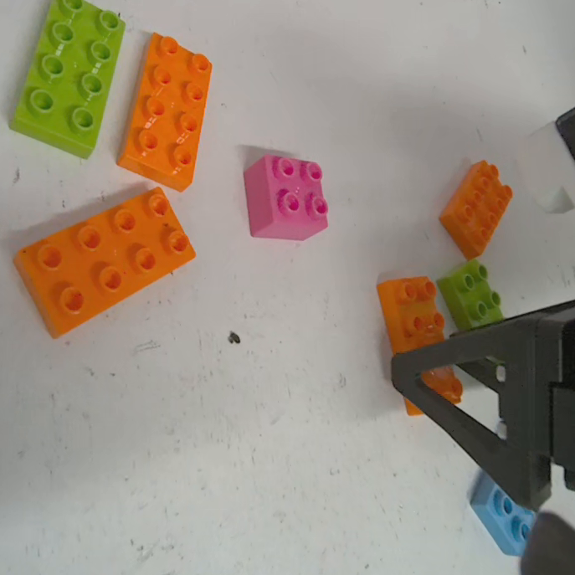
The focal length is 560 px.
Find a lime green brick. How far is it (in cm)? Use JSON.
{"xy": [66, 84], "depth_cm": 22.5}
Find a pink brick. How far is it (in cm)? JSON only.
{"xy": [284, 182], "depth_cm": 25.9}
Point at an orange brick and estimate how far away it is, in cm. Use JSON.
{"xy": [83, 269], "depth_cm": 20.6}
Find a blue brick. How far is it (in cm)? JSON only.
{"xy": [507, 526], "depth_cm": 28.0}
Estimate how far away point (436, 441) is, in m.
0.28
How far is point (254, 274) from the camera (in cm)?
25.7
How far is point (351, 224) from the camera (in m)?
0.30
